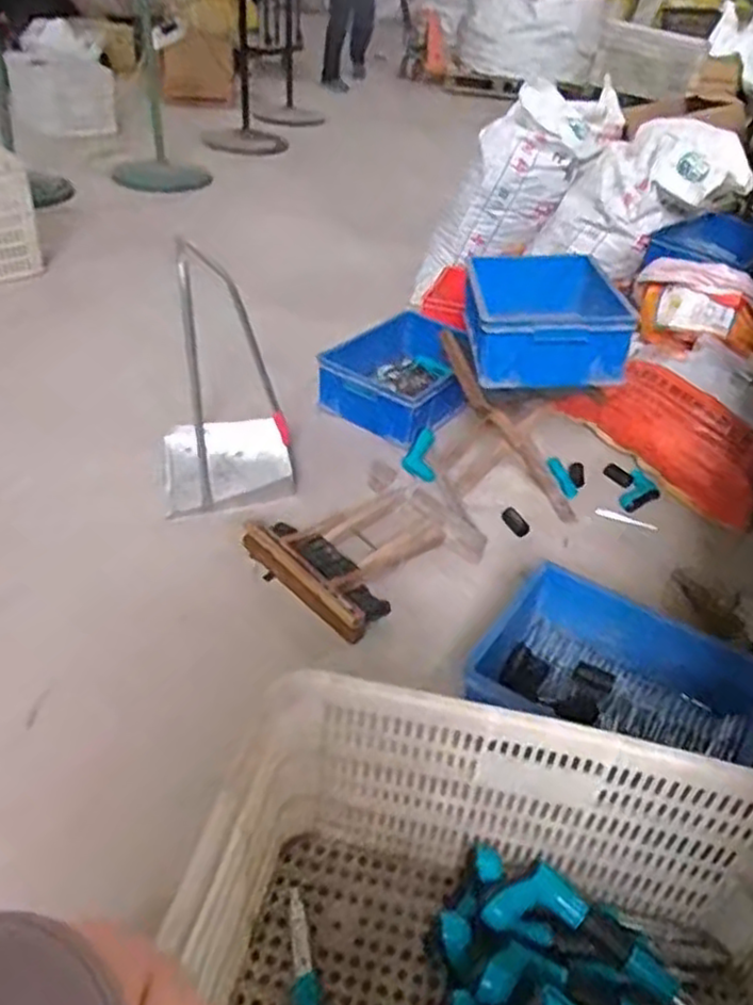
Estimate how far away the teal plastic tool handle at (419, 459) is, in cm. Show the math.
Opposite edges: (425, 428), (427, 483)
Physical span ~ 12.4 cm
Apparent span = sqrt((427 - 425)**2 + (483 - 428)**2) = 55 px
Focal length ~ 730 px
Distance from the camera = focal length * physical span / apparent span = 730 * 12.4 / 55 = 164.6 cm
